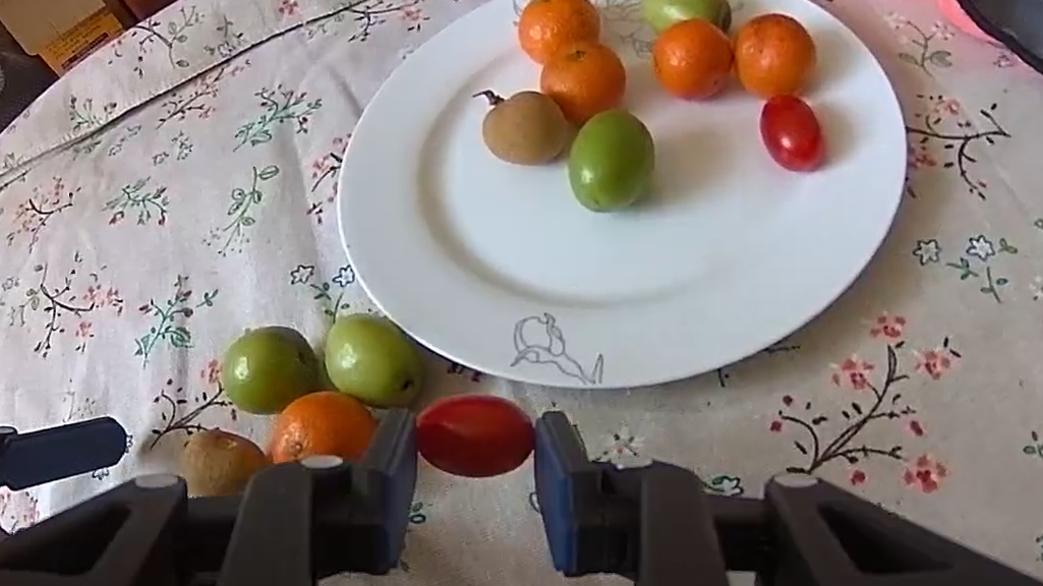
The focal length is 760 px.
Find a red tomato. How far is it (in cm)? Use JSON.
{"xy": [467, 436], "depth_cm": 13.4}
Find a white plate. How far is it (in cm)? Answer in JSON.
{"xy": [478, 252], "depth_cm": 25.7}
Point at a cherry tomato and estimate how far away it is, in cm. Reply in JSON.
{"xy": [789, 128], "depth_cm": 22.8}
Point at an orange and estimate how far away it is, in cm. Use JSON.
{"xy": [693, 55], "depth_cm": 25.3}
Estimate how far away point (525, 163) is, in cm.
26.8
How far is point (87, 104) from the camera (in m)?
0.42
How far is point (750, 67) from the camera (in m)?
0.25
